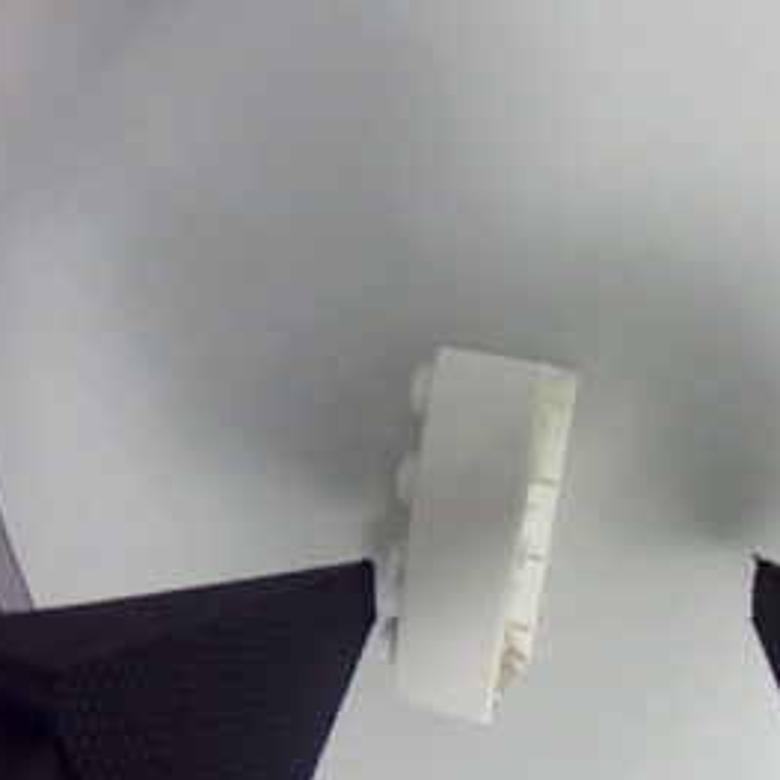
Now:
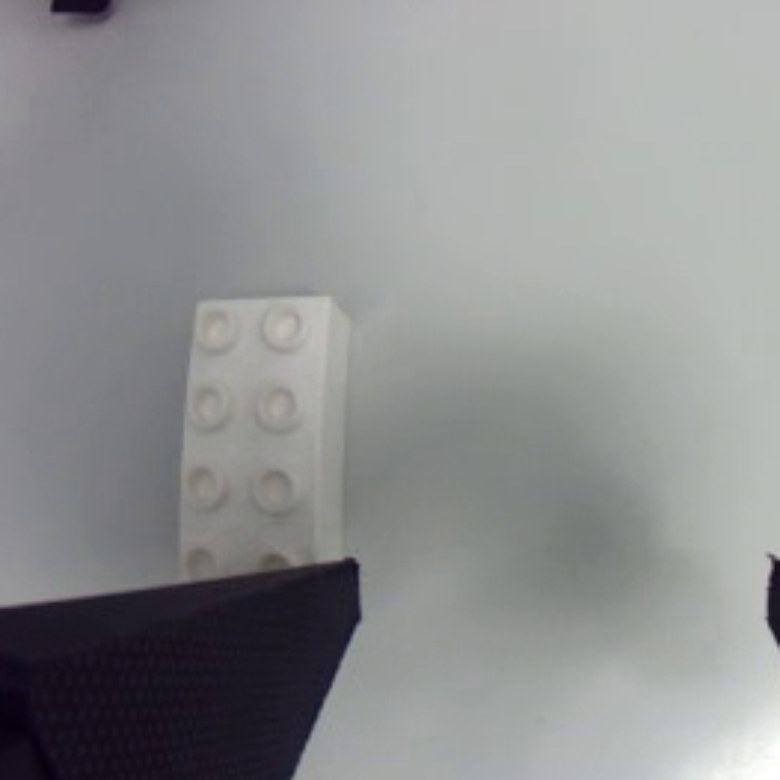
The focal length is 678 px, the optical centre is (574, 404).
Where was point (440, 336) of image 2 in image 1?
[656, 544]
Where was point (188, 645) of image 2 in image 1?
on the gripper
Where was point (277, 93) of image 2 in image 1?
[438, 200]
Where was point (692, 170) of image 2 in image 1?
out of view
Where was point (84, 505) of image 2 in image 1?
hidden
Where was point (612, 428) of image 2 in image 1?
out of view
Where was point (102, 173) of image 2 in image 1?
[233, 292]
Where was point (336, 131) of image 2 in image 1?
[521, 265]
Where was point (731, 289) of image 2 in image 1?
out of view
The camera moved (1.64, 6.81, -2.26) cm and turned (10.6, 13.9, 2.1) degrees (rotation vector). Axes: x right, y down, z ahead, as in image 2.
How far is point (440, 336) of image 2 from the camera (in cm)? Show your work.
Same point in image 1: (656, 544)
Lens distortion: small
Without the rotation = (656, 544) rotated by (-10.6, -13.9, -2.1) degrees = (498, 682)
Disparity in y = 682 - 336 = 346 px
Pixels from centre = 682 - 404 = 278 px
Depth = (focal length · move down - pixels from centre · move ahead) / disparity = (678 · 6.81 - 278 · (-2.26)) / 346 = (4617.18 - (-628.28)) / 346 = 5245.46 / 346 = 15.2 cm
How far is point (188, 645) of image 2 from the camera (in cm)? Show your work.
Same point in image 1: it moves with the camera, so can't triangulate
Depth by eye ≈ 6.2 cm
